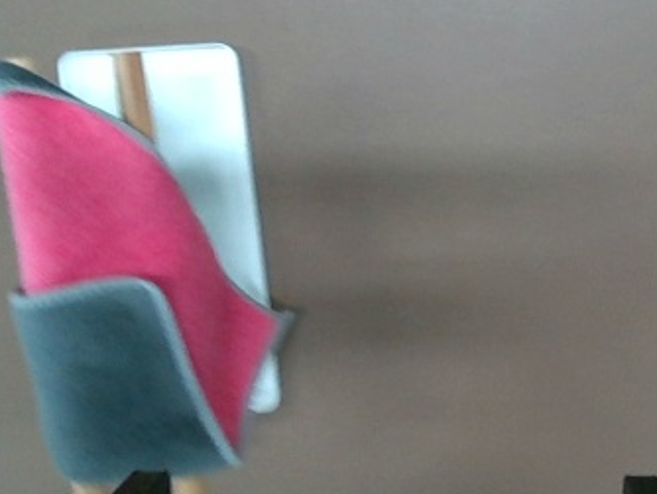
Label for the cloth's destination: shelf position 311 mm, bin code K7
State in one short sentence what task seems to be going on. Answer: The gripper seems to be handling or folding a cloth that lies over a pale, flat object.
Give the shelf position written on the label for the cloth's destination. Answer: 311 mm
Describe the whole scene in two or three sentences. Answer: A folded cloth, pink on one side and blue-grey on the other, lies over a pale, flat, rounded rectangular object on the left of a plain grey-brown surface. A strip of light brown, wood-like material shows near the top of the pale object. The right side of the surface is empty, and dark gripper tips show at the bottom edge.
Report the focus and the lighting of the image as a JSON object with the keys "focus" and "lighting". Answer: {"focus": "soft and slightly blurry", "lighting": "dim, with soft shadows"}
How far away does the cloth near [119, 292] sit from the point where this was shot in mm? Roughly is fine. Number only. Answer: 382
